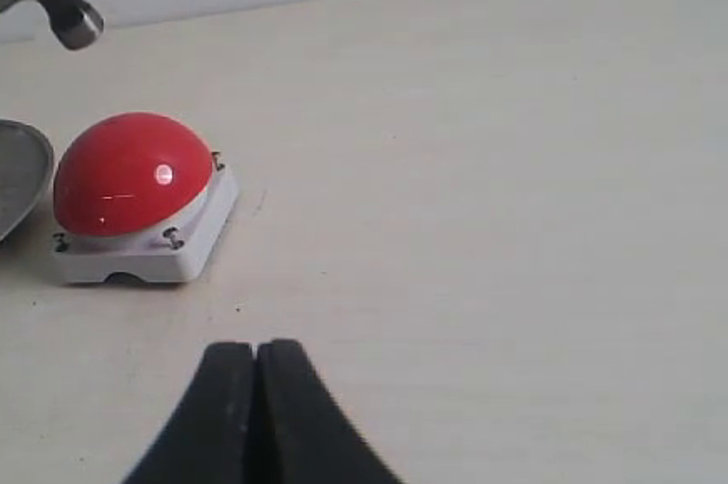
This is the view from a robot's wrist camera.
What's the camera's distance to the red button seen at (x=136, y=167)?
437 mm
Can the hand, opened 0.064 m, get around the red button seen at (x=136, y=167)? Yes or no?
No
